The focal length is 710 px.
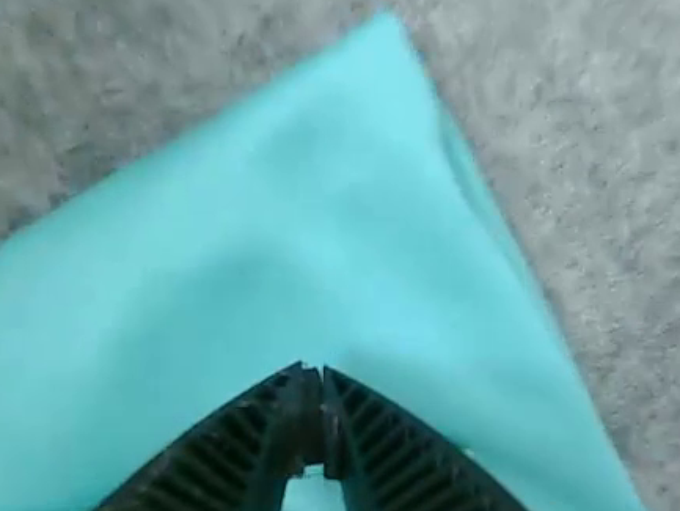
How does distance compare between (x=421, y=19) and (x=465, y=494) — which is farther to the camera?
(x=421, y=19)

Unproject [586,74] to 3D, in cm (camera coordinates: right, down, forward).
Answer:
(5.2, -3.8, 15.1)

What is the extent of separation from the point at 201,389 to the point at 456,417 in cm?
5.6

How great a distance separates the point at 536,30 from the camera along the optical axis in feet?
0.489

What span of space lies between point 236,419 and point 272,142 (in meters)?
0.060

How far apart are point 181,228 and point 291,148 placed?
2.8 cm

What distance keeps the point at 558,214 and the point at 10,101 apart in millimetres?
115

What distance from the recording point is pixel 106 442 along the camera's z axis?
0.152m

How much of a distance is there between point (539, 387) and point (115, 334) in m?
0.093

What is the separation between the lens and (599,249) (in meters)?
0.158

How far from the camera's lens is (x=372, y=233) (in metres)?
0.152

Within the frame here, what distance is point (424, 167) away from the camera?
0.149m

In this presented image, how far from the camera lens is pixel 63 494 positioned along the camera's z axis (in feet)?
0.506

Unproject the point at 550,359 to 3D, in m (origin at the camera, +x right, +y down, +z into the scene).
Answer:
(0.047, 0.023, 0.157)

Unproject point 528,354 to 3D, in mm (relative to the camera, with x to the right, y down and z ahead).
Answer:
(42, 22, 157)

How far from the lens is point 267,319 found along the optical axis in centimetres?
15.1

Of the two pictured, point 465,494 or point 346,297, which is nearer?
point 465,494

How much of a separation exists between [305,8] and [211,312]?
0.064m

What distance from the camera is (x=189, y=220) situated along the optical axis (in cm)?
14.6

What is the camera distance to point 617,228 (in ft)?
0.516
